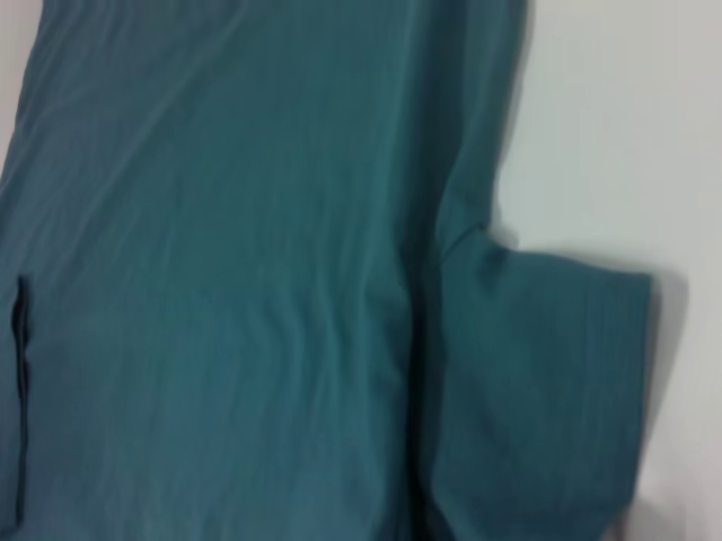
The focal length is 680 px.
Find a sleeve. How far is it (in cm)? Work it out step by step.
Location: (527, 371)
Endpoints: (428, 267), (649, 280)
Apparent span = sqrt((649 - 428)**2 + (280 - 267)**2) = 221 px
Real span ~ 8.8 cm
Depth = focal length * real span / apparent span = 680 * 8.8 / 221 = 27.1 cm
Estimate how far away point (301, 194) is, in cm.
35.7
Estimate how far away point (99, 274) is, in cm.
46.2
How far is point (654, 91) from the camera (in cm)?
25.4
